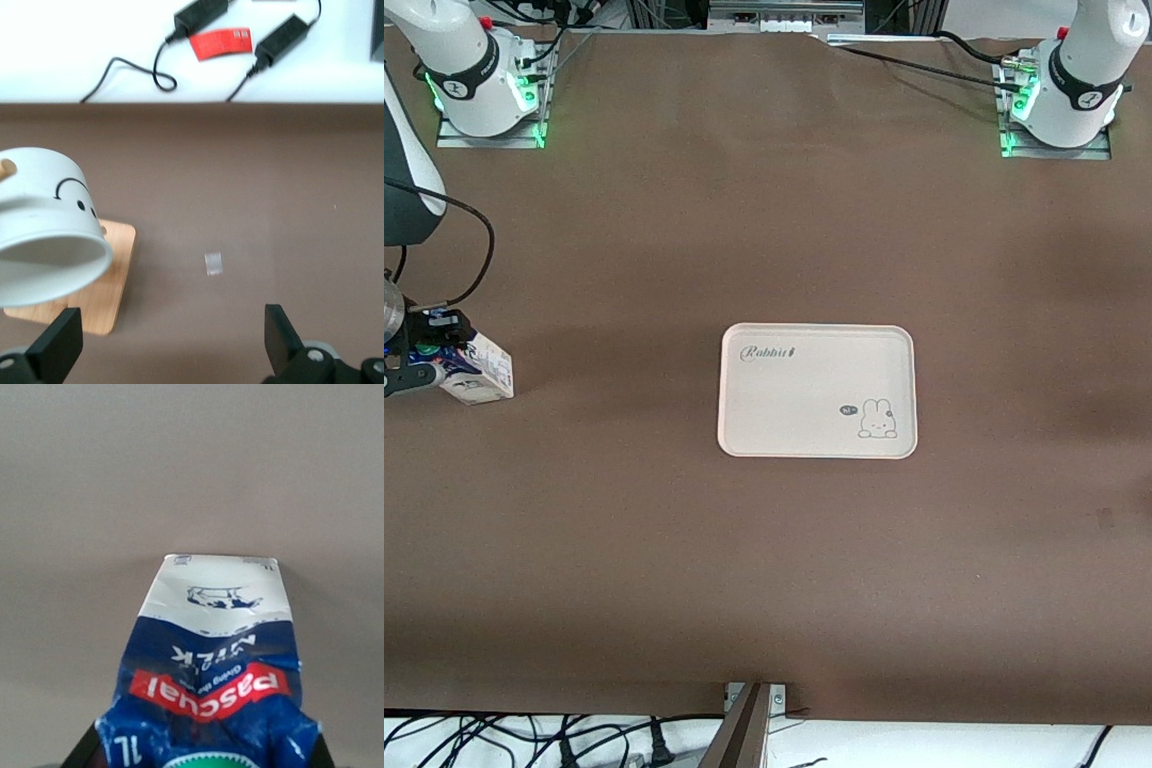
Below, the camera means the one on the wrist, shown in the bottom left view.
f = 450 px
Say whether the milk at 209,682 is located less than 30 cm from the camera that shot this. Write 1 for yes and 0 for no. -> 1
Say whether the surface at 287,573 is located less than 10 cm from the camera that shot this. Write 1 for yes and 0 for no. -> 0
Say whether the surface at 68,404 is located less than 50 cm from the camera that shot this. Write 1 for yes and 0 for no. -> 1
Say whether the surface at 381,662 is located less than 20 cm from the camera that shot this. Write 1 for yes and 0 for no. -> 0
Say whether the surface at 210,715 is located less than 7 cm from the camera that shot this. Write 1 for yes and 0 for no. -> 0
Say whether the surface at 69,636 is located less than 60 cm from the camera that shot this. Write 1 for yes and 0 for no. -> 1
